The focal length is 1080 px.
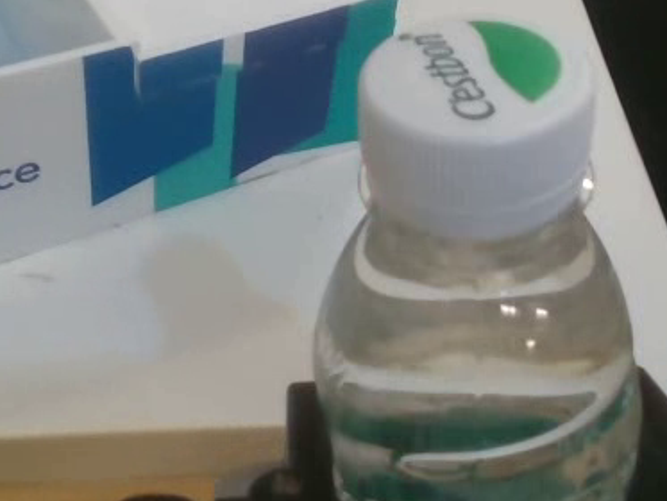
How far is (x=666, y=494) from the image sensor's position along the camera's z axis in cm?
15.7

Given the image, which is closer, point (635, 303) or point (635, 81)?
point (635, 303)

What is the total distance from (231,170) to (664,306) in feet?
0.54

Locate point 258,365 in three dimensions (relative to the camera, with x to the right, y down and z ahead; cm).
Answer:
(-2.5, 3.8, 35.4)

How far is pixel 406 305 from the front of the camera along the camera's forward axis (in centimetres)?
15.2

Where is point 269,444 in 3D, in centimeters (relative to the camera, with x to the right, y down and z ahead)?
(-1.9, 5.8, 32.0)

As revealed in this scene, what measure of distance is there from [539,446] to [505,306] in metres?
0.02

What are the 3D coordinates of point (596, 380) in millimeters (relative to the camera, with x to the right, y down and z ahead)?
(37, 18, 155)

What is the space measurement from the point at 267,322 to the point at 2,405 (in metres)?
0.09

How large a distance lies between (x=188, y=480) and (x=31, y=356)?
69 mm

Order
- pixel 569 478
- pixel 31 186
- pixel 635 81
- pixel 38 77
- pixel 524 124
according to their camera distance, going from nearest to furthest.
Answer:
pixel 524 124, pixel 569 478, pixel 38 77, pixel 31 186, pixel 635 81

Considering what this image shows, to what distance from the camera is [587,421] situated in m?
0.15

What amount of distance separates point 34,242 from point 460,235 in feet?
0.84

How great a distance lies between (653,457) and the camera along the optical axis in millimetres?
160

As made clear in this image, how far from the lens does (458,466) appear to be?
154 mm

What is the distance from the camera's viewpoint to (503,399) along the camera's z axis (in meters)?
0.15

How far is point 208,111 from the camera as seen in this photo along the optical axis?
371 mm

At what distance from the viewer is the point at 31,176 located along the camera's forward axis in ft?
1.14

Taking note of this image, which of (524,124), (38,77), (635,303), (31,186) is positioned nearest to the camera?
(524,124)

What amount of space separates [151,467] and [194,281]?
0.08 meters

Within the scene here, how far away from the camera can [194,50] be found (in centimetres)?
34.7

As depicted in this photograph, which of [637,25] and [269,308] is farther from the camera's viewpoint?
[637,25]

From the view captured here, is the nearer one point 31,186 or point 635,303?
point 31,186
